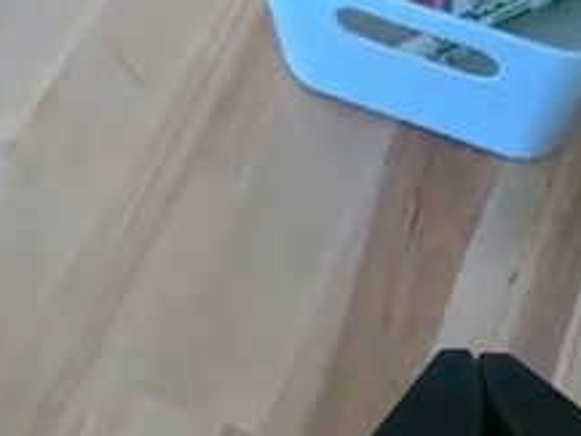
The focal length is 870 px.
Q: Please determine whether pixel [196, 46] is closer to the camera than pixel [333, 52].
A: No
Q: I need to know: is pixel [220, 314] over 70 cm from the camera?
A: No
Q: How far does pixel [129, 426] lie from the point of view of this shot? Give it in cm. A rough figure will do.
A: 30
Q: Give the 3D distance separating pixel [196, 46] and pixel [220, 314]. Give it in cm. A rough figure will do.
A: 12
Q: How far from the camera would you say pixel [25, 70] is? Give it in cm. A rough figure will do.
A: 36
Q: How far off is pixel [92, 207] from whoever took this picture? Give it in cm. A rough figure will do.
A: 34
Q: What's the depth of pixel [105, 41] in this frame? Give it in cm. A rough figure will do.
A: 37
Q: Please estimate how far pixel [333, 52] lies from pixel [25, 70]. Give it in cm. A rough figure will do.
A: 13
